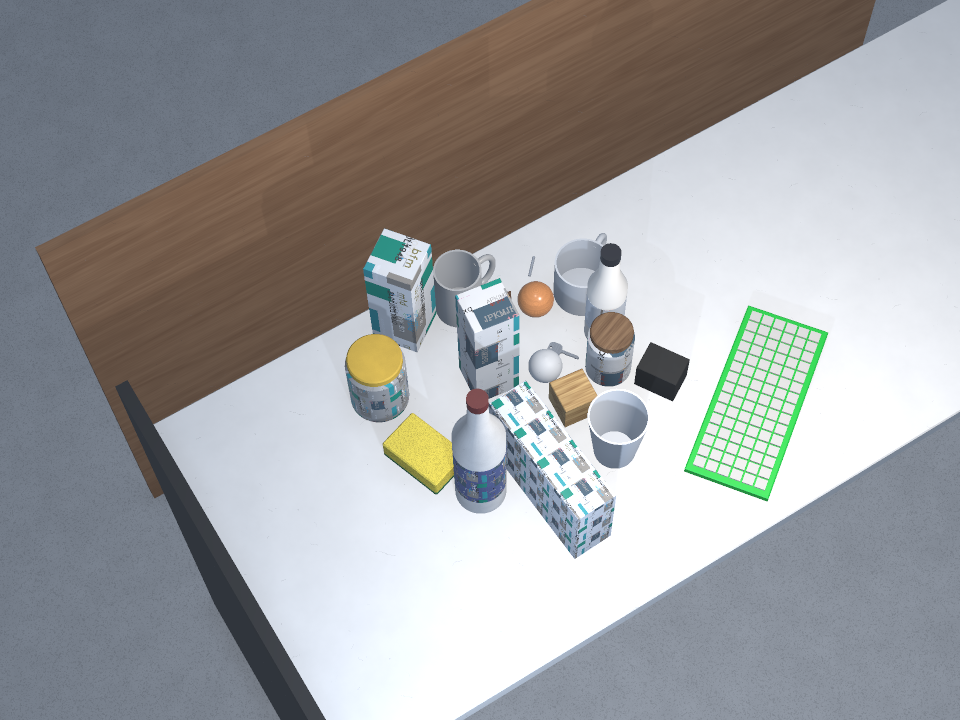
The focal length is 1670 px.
Q: Can you tell how far the box @ (x=661, y=371) is from the camera?
A: 2.51 meters
Q: What distance separates the sponge @ (x=421, y=453) from the camera?
A: 2.47 meters
Q: Depth of the spot at (x=435, y=293) from the viewer?
A: 2.57 meters
Q: i need the depth for the bottle @ (x=479, y=456)
A: 2.30 meters
Q: i need the depth for the spot at (x=711, y=400)
A: 2.53 meters
Q: closer one? the spot at (x=857, y=661) / the spot at (x=523, y=301)
A: the spot at (x=523, y=301)
Q: How far back from the lens is the spot at (x=622, y=505)?
A: 2.47 meters
